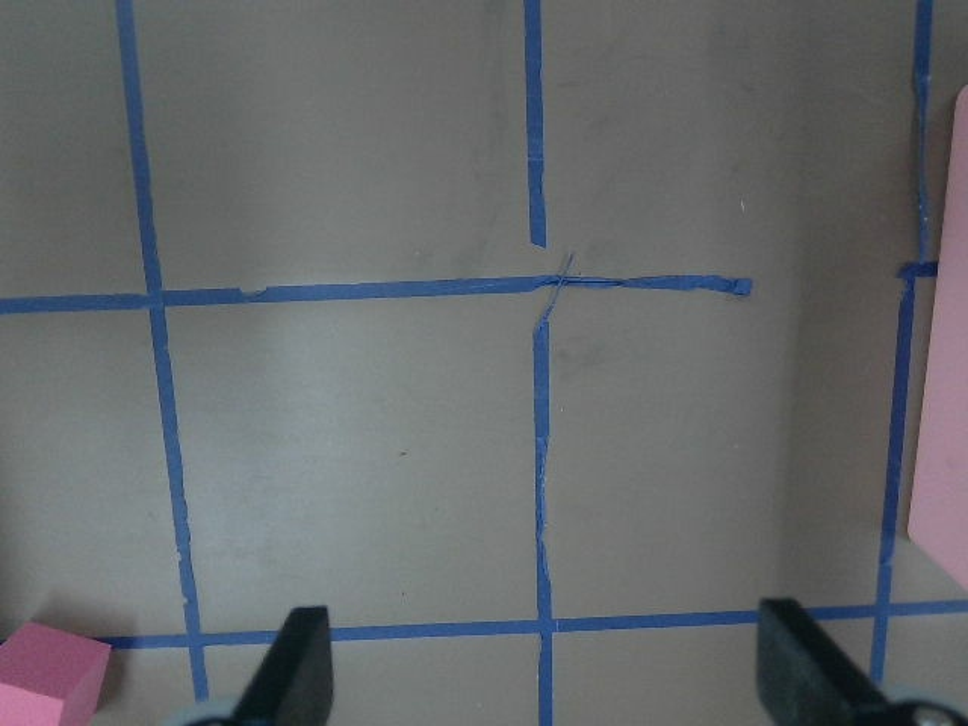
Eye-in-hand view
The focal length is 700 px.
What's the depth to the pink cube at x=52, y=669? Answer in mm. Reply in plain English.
Roughly 451 millimeters from the viewpoint.
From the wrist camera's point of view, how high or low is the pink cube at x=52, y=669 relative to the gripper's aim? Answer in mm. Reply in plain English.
Should be 168 millimeters down.
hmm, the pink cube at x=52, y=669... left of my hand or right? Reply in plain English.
Looks like left.
